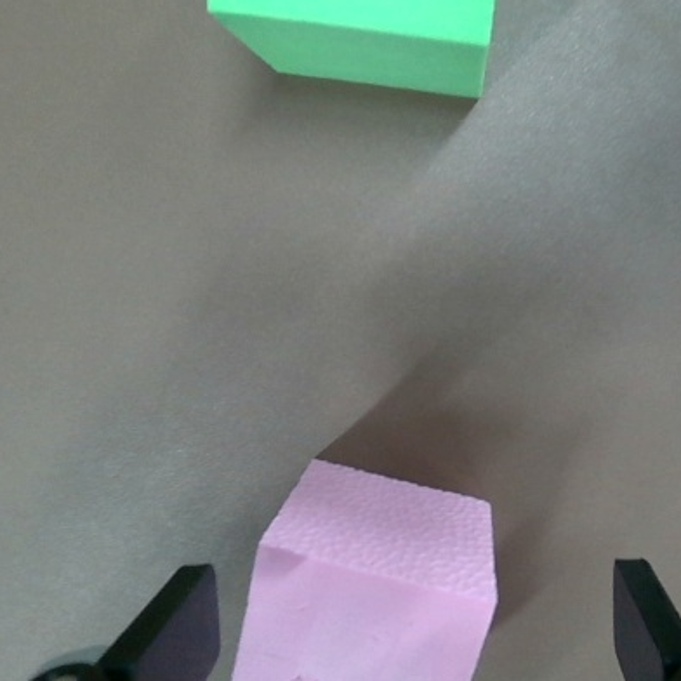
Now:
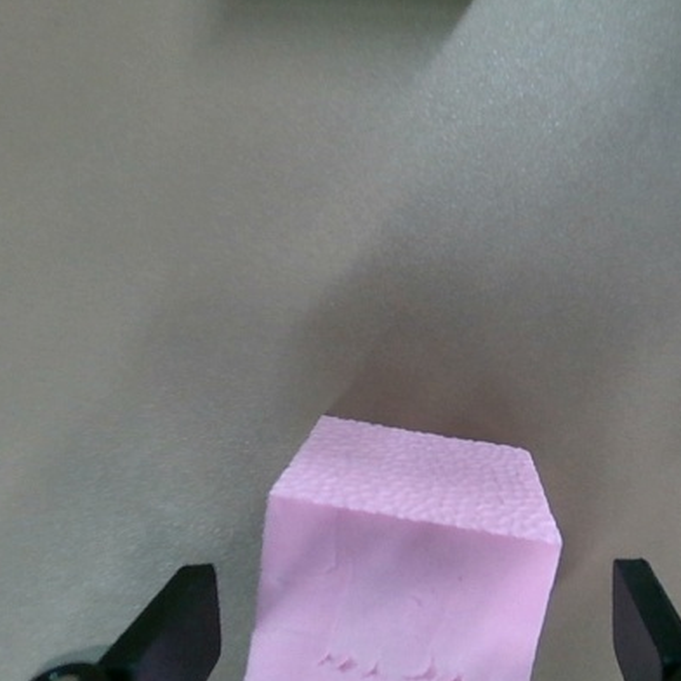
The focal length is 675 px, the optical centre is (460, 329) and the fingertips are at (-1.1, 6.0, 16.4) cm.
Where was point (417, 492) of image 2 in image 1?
[383, 545]
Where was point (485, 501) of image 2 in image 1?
[439, 556]
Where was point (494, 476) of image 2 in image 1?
[452, 531]
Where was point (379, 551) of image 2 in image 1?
[345, 595]
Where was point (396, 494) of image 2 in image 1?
[365, 546]
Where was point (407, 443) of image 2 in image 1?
[382, 492]
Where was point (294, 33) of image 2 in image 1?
[310, 131]
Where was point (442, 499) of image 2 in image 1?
[403, 553]
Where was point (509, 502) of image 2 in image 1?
[460, 559]
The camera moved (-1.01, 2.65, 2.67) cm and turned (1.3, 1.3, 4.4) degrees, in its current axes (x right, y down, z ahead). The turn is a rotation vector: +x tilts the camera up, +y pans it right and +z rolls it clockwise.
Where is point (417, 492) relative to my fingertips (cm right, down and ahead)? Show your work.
Same point in image 1: (383, 545)
Lens distortion: small
Corrected for the turn = (383, 545) rotated by (-1.3, -1.3, -4.4) degrees = (384, 569)
Parallax in y = 569 - 492 = 77 px
Pixels from centre = 569 - 329 = 240 px
Depth = (focal length * move down - pixels from centre * move ahead) / parallax = (675 * 2.65 - 240 * 2.67) / 77 = (1788.75 - 640.8) / 77 = 1147.95 / 77 = 14.9 cm
Right of the camera = (x - centre x) * depth / focal length = (417 - 460) * 14.9 / 675 = -0.9 cm
Down from the camera = (y - centre y) * depth / focal length = (492 - 329) * 14.9 / 675 = 3.6 cm
Offset = (right, down, depth) - fingertips = (-0.9, 3.6, 14.9) - (-1.1, 6.0, 16.4) = (0.2, -2.4, -1.5) cm
Between the fingers? no
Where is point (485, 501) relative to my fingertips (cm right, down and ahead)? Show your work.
Same point in image 1: (439, 556)
Lens distortion: small
Corrected for the turn = (439, 556) rotated by (-1.3, -1.3, -4.4) degrees = (442, 575)
Parallax in y = 575 - 501 = 74 px
Pixels from centre = 575 - 329 = 246 px
Depth = (focal length * move down - pixels from centre * move ahead) / parallax = (675 * 2.65 - 246 * 2.67) / 74 = (1788.75 - 656.82) / 74 = 1131.93 / 74 = 15.3 cm
Right of the camera = (x - centre x) * depth / focal length = (485 - 460) * 15.3 / 675 = 0.6 cm
Down from the camera = (y - centre y) * depth / focal length = (501 - 329) * 15.3 / 675 = 3.9 cm
Offset = (right, down, depth) - fingertips = (0.6, 3.9, 15.3) - (-1.1, 6.0, 16.4) = (1.7, -2.1, -1.1) cm
Between the fingers? no
